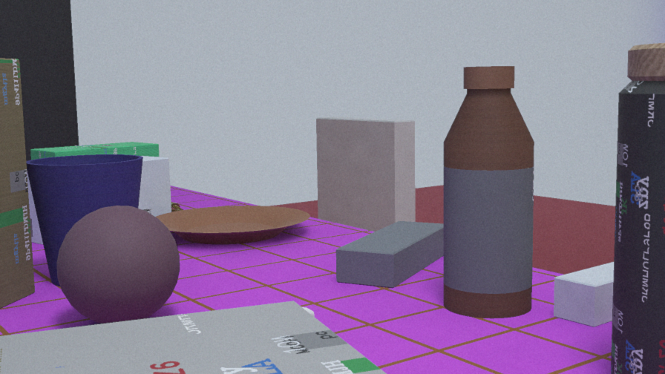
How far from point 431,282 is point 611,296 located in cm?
13.5

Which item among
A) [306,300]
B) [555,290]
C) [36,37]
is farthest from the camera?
[36,37]

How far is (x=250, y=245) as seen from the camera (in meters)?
0.694

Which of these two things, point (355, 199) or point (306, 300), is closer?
point (306, 300)

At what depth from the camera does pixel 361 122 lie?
8.928 ft

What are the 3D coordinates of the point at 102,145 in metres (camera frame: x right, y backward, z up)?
(-0.266, -0.927, 0.048)

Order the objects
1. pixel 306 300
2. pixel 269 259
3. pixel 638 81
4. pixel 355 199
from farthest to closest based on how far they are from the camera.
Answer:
1. pixel 355 199
2. pixel 269 259
3. pixel 306 300
4. pixel 638 81

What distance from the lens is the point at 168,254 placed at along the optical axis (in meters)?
0.458

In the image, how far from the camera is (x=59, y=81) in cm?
143.5

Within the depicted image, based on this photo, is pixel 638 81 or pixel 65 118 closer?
pixel 638 81

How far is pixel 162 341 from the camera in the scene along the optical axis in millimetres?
345

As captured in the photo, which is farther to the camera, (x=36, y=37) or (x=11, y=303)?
(x=36, y=37)

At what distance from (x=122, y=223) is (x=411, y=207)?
2.244 meters

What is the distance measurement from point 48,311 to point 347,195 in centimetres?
233.5

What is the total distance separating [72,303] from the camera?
453mm

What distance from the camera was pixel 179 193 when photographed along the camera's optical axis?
1038 millimetres

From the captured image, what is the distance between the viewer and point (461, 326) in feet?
1.497

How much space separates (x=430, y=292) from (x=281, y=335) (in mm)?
199

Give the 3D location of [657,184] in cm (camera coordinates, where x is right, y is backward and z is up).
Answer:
(12.9, -31.8, 0.1)

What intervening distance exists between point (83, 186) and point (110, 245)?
4.59 inches

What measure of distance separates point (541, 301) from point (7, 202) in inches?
13.66

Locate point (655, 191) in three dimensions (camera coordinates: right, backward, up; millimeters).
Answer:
(129, -319, -2)

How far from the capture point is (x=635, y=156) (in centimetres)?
32.8
